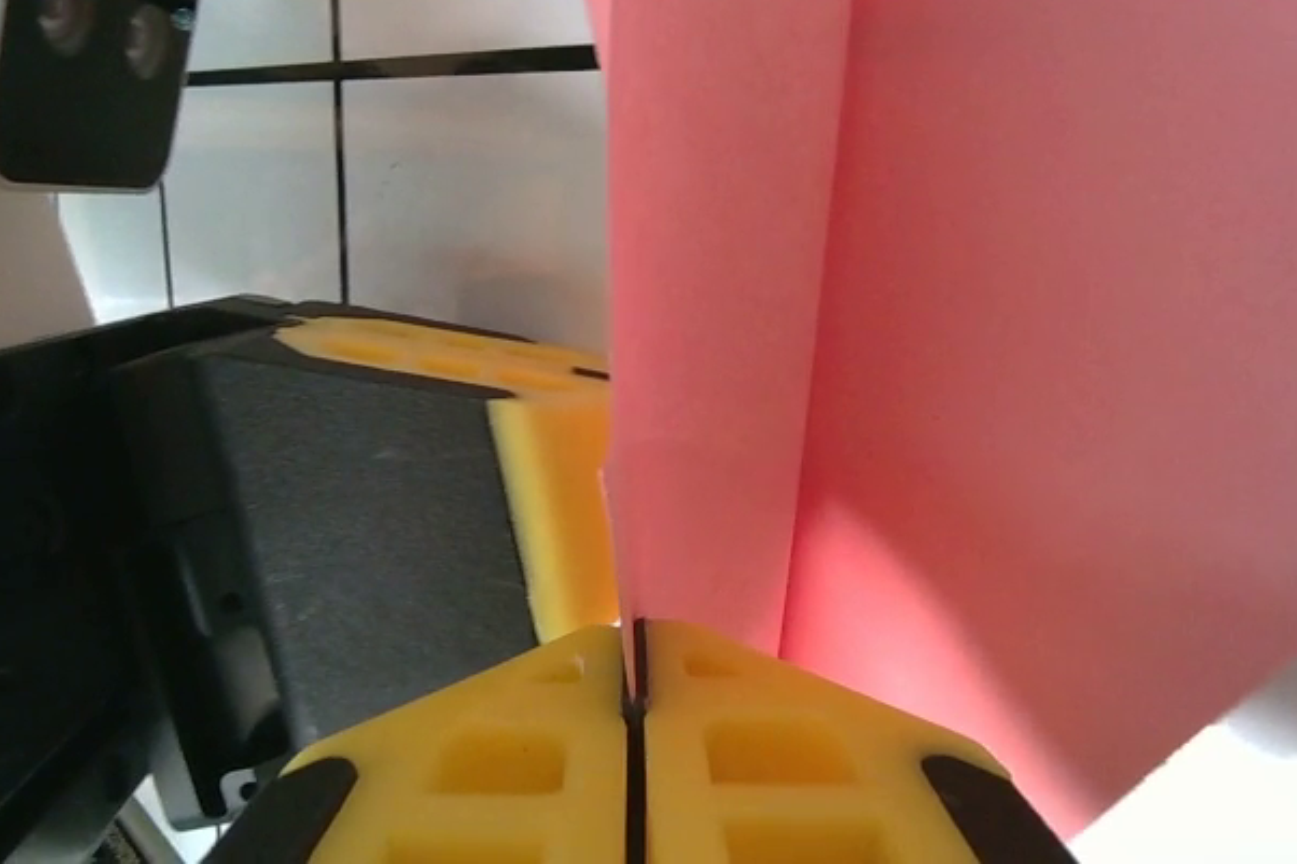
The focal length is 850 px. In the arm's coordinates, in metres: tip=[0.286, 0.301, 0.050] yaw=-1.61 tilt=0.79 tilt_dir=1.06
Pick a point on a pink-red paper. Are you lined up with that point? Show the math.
Pink-red paper: at (1046, 460)
Where the gripper would land if lowered vertically: (819, 565)
Offset right in the image ≈ 0.029 m
Offset up in the image ≈ 0.020 m
Image right, in the arm's axes = (cos(yaw), sin(yaw)) = (cos(-1.61), sin(-1.61)) = (-0.039, -0.999)
Image up, in the arm's axes = (-sin(yaw), cos(yaw)) = (0.999, -0.039)
Move = offset right × image right + offset up × image up = 0.029 × (-0.039, -0.999) + 0.020 × (0.999, -0.039) = (0.019, -0.030) m
New position = tip + move = (0.286, 0.301) + (0.019, -0.030) = (0.305, 0.271) m
Length of the move = √(0.019² + (-0.030)²) = 0.036 m
Lined up (within 0.02 m)? 0.036 ≥ 0.02, so no
